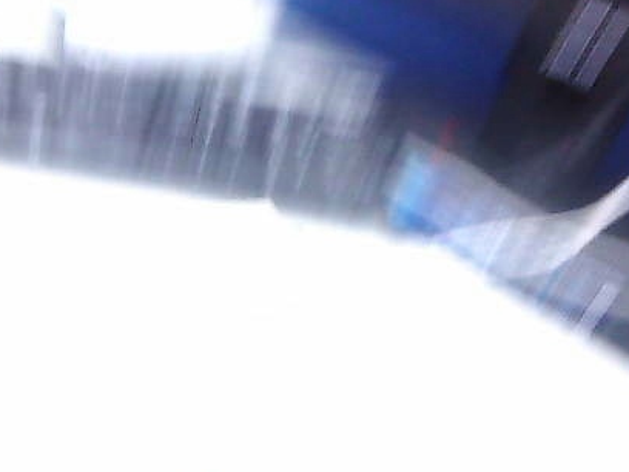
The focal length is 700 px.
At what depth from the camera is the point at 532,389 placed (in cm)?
37.8

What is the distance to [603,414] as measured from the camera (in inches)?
14.76

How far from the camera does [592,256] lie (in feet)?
1.563

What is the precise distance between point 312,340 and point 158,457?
104mm

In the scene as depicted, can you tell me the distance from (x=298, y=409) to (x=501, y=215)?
21.8cm

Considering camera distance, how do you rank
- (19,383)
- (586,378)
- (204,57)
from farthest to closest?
(204,57)
(586,378)
(19,383)

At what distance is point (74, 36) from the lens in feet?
1.595

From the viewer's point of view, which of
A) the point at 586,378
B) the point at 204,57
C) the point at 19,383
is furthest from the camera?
the point at 204,57

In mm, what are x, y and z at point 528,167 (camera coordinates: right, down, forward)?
(136, -44, 462)

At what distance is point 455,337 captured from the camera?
0.394m

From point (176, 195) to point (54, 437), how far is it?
166 millimetres

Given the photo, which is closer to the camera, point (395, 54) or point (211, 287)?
point (211, 287)

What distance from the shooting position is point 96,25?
48.4 centimetres

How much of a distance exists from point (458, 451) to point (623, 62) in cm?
21.8

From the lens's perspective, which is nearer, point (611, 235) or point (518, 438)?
point (518, 438)

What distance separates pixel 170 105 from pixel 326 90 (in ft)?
0.541

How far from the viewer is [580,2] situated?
379 millimetres

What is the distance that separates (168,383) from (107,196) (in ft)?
0.418

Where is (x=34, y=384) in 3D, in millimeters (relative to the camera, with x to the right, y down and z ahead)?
(-120, 64, 295)

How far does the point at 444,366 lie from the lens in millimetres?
375

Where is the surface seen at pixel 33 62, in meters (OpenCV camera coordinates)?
(-0.194, -0.120, 0.468)

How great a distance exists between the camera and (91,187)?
0.393 metres

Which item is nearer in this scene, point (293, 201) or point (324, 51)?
point (293, 201)
